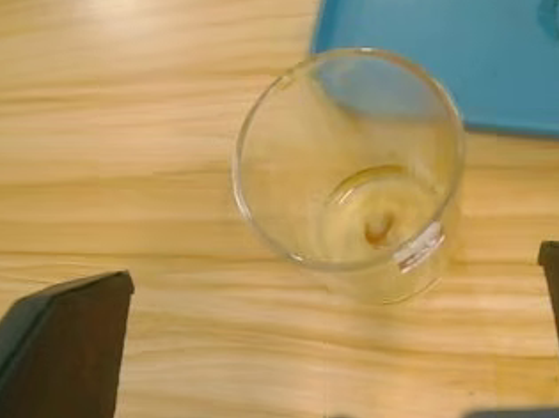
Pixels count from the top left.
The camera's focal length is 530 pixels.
range to the point at (149, 174) (mm): 296
camera-to-coffee at (373, 218) distance (mm): 239
camera range to the point at (15, 417) (mm): 76
measured distance the point at (149, 174) to the coffee at (373, 218) (mm): 126
depth of the point at (13, 385) (mm): 77
the point at (15, 417) ↔ the point at (391, 232) distance (mm): 182
farther item, the point at (116, 41) vs the point at (391, 232): point at (116, 41)
